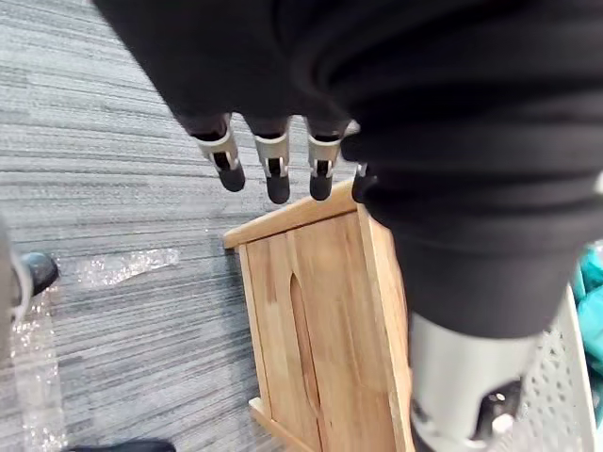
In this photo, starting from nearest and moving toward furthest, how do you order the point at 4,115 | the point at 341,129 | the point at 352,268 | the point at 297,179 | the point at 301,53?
1. the point at 301,53
2. the point at 341,129
3. the point at 352,268
4. the point at 4,115
5. the point at 297,179

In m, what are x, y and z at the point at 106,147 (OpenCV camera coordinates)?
(-0.372, -0.159, 0.523)

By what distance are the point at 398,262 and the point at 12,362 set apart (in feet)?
2.020

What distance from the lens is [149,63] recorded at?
2.61 inches

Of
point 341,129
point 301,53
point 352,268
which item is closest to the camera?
point 301,53

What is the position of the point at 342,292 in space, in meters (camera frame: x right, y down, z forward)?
(0.038, 0.068, 0.335)

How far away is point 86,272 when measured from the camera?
1.597 feet

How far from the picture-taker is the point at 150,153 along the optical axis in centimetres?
56.5

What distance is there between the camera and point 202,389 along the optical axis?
0.578 m

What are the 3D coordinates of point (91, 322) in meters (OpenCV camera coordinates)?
(-0.370, 0.149, 0.484)

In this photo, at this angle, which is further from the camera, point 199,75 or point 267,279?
point 267,279

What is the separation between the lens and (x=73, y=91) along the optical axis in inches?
19.68

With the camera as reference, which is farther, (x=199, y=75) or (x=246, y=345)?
(x=246, y=345)

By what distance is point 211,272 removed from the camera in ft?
2.010

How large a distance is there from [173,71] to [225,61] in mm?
14

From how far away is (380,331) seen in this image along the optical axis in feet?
0.957

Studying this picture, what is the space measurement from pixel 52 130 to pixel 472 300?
0.655 metres

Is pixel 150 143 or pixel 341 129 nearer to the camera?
pixel 341 129

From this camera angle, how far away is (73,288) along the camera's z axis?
474 mm

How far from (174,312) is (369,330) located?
42.1 cm

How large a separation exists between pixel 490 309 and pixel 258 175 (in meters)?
0.689

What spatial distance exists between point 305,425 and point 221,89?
49.6 cm

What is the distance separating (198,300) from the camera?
0.590 metres
